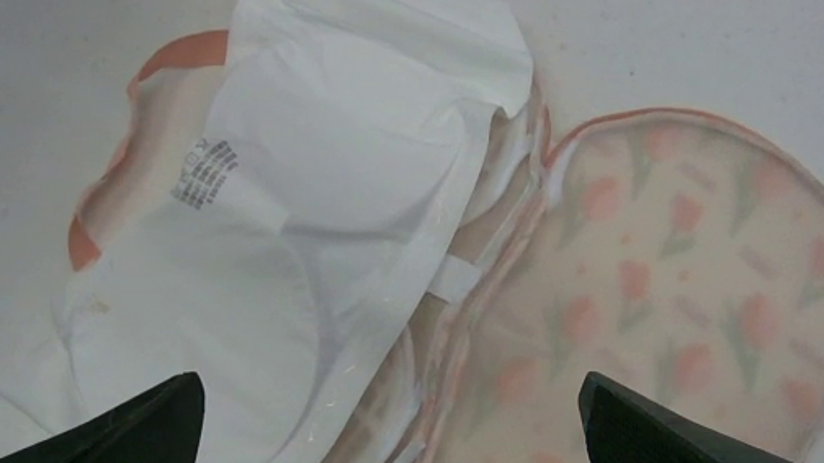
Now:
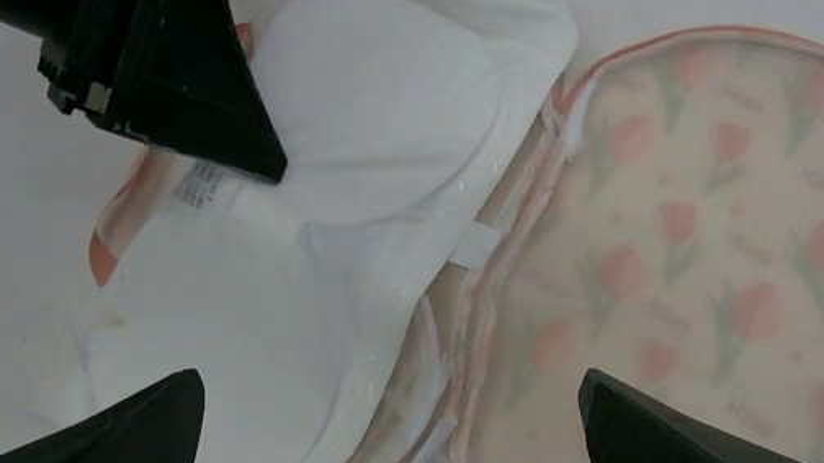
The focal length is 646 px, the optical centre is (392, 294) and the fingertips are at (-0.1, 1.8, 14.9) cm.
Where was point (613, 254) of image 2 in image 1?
[575, 303]
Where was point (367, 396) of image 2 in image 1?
[342, 405]
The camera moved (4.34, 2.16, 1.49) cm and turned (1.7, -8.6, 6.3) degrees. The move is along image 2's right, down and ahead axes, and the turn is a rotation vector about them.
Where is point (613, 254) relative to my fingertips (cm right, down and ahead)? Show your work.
Same point in image 1: (575, 303)
Lens distortion: small
Corrected for the turn = (575, 303) rotated by (-1.7, 8.6, -6.3) degrees = (686, 296)
Disparity in x = 686 − 613 = 73 px
Pixels from centre = 686 − 392 = 294 px
Depth = (focal length × move right − pixels from centre × move ahead) ÷ disparity = (646 × 4.34 − 294 × 1.49) ÷ 73 = (2803.64 − 438.06) ÷ 73 = 2365.58 ÷ 73 = 32.4 cm
Right of the camera = (x − centre x) × depth ÷ focal length = (613 − 392) × 32.4 ÷ 646 = 11.1 cm
Down from the camera = (y − centre y) × depth ÷ focal length = (254 − 294) × 32.4 ÷ 646 = -2.0 cm
From the fingertips = (right, down, depth) − fingertips = (11.1, -2.0, 32.4) − (-0.1, 1.8, 14.9) = (11.2, -3.8, 17.5) cm
Between the fingers? no
